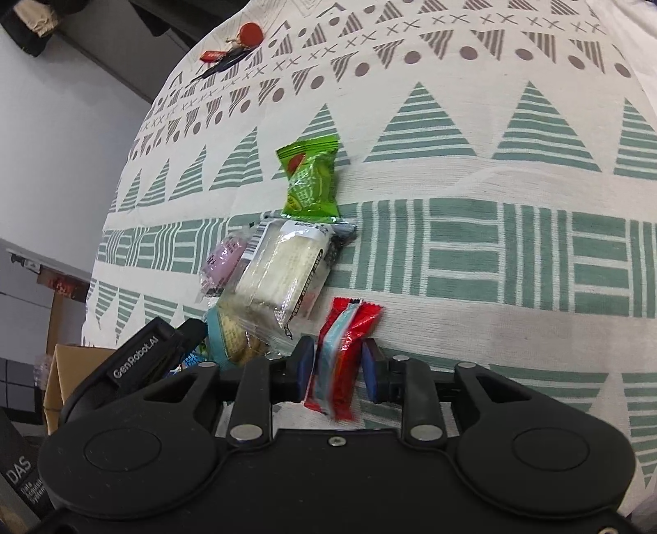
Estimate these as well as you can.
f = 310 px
Tell me how far it is between the point at (389, 379) and the slippery red packet at (343, 353). Measure in millimetres. Answer in JSON.
Answer:
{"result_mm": 36}
Work out how far the slippery red packet at (343, 353) is from the camera's viewpoint. Measure in millimetres. Answer in JSON.
Answer:
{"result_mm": 127}
Would you say the point at (433, 178) or the point at (256, 217) is farther from the camera? Answer in JSON.
Answer:
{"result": "point at (256, 217)"}
what depth is the point at (487, 110) at
Measure in millimetres. Answer in JSON.
Answer:
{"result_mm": 163}
Under 170 mm from the camera, the point at (389, 379)? Answer in JSON.
Answer:
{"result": true}
Quick one: depth of the point at (572, 262)? Measure in millimetres. Answer in JSON.
Answer:
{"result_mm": 124}
Checking: how far is the point at (416, 418) from my camera right now? Measure in millimetres. Answer in JSON.
Answer:
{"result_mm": 62}
